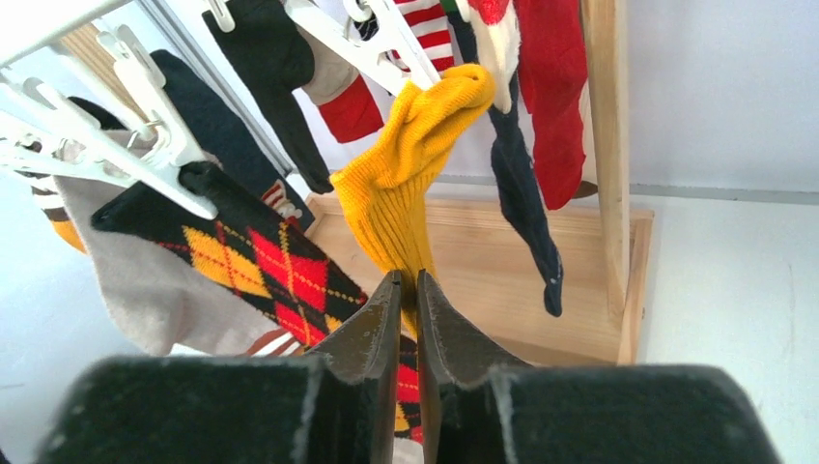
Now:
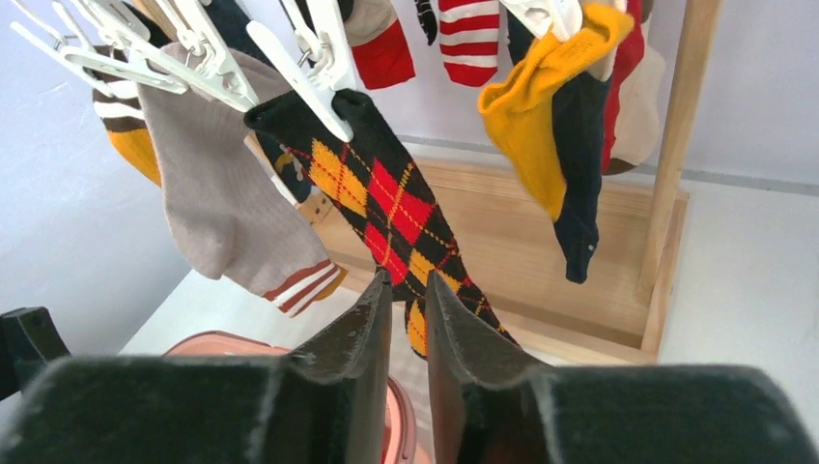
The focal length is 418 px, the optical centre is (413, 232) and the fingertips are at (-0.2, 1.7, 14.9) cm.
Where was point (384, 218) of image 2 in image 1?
[287, 292]
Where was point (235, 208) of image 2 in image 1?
[182, 281]
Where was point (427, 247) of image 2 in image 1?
[336, 309]
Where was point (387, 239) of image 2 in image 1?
[300, 313]
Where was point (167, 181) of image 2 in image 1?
[98, 265]
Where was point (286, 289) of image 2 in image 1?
[257, 350]
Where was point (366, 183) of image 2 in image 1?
[254, 258]
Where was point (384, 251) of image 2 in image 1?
[303, 328]
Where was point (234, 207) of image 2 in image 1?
[181, 280]
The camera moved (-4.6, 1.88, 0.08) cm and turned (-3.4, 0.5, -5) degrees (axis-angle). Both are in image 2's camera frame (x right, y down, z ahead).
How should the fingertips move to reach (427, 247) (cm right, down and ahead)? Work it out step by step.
In image 1: (336, 309)
Lens distortion: small
Without the rotation = (336, 309) rotated by (3.4, -0.5, 5) degrees = (328, 277)
Parallax in x = 328 − 427 = -99 px
Pixels from centre = 328 − 413 = -85 px
Depth = (focal length × move right − pixels from centre × move ahead) / parallax = (418 × (-4.6) − (-85) × 0.08) / (-99) = (-1922.8 − (-6.8)) / (-99) = -1916 / (-99) = 19.4 cm
Right of the camera = (x − centre x) × depth / focal length = (427 − 413) × 19.4 / 418 = 0.6 cm
Down from the camera = (y − centre y) × depth / focal length = (247 − 232) × 19.4 / 418 = 0.7 cm
From the fingertips = (right, down, depth) − fingertips = (0.6, 0.7, 19.4) − (-0.2, 1.7, 14.9) = (0.8, -1.0, 4.5) cm
Between the fingers? no
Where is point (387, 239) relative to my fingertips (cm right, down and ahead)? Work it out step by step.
In image 1: (300, 313)
Lens distortion: small
Without the rotation = (300, 313) rotated by (3.4, -0.5, 5) degrees = (292, 278)
Parallax in x = 292 − 387 = -95 px
Pixels from centre = 292 − 413 = -121 px
Depth = (focal length × move right − pixels from centre × move ahead) / parallax = (418 × (-4.6) − (-121) × 0.08) / (-95) = (-1922.8 − (-9.68)) / (-95) = -1913.12 / (-95) = 20.1 cm
Right of the camera = (x − centre x) × depth / focal length = (387 − 413) × 20.1 / 418 = -1.3 cm
Down from the camera = (y − centre y) × depth / focal length = (239 − 232) × 20.1 / 418 = 0.3 cm
From the fingertips = (right, down, depth) − fingertips = (-1.3, 0.3, 20.1) − (-0.2, 1.7, 14.9) = (-1.1, -1.4, 5.2) cm
Between the fingers? no
